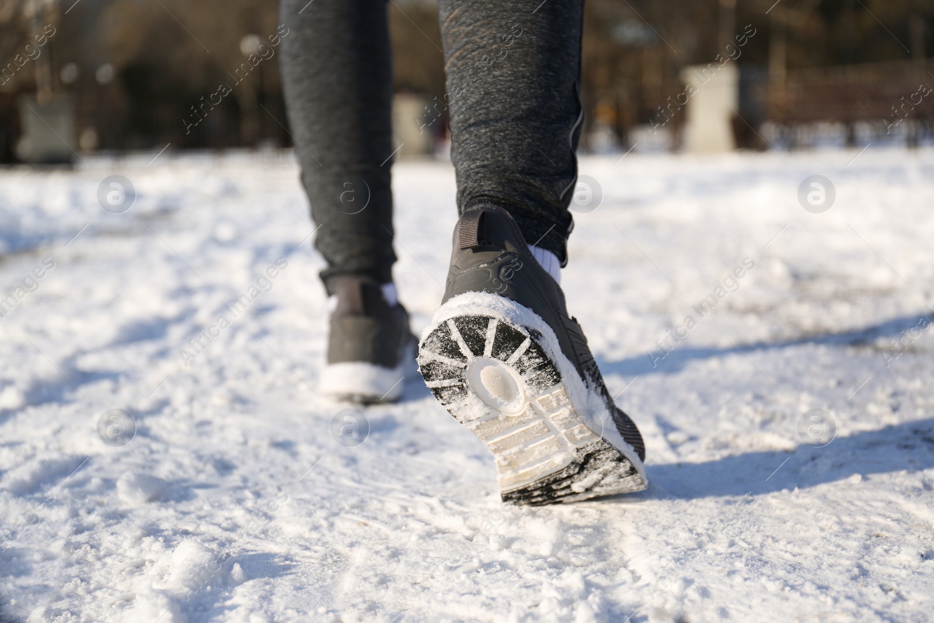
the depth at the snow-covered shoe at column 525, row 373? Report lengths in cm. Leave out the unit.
86.2

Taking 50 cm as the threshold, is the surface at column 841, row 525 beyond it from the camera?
yes

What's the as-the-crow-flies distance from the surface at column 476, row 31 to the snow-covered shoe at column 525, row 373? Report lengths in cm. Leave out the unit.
31.2

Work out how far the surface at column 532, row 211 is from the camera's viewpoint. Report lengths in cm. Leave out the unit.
93.2

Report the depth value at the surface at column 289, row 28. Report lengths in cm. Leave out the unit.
123.1

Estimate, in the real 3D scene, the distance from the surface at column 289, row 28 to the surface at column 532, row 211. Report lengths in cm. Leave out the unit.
46.5

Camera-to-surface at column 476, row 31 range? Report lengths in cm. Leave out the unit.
94.1

